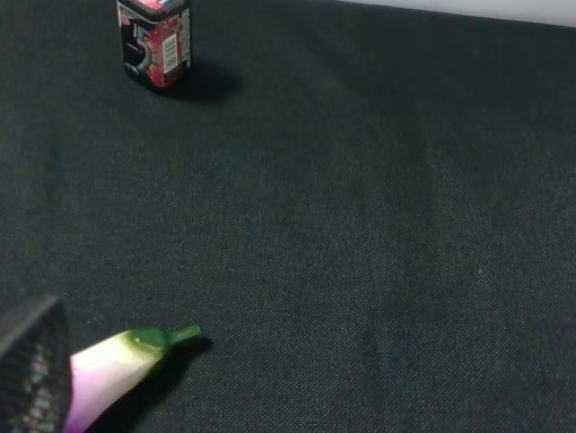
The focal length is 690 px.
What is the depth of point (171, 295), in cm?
42.3
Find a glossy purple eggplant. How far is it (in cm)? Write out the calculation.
Location: (121, 366)
Edge pixels: (100, 342), (136, 384)
Span in the image = √((136 − 100)² + (384 − 342)²) = 55 px
Actual span ≈ 2.9 cm
Depth = focal length × actual span / span in the image = 690 × 2.9 / 55 = 36.4 cm
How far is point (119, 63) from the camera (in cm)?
56.1
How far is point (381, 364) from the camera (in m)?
0.412
